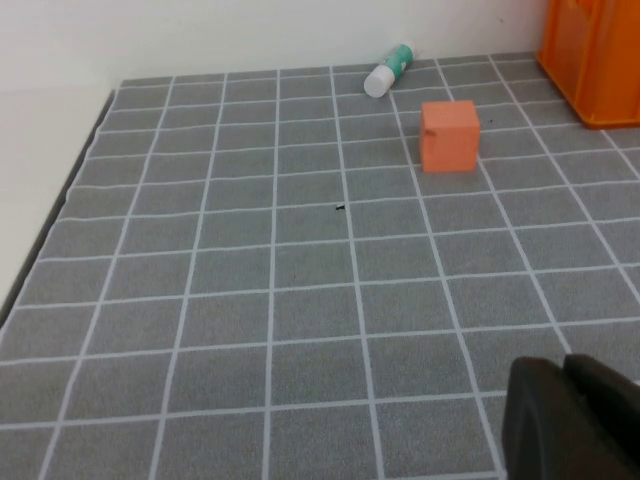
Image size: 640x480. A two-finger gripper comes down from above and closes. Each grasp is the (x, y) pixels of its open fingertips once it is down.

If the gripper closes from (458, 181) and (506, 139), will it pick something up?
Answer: No

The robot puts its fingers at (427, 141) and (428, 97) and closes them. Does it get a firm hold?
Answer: No

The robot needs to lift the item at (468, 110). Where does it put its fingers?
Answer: [[404, 149], [490, 149]]

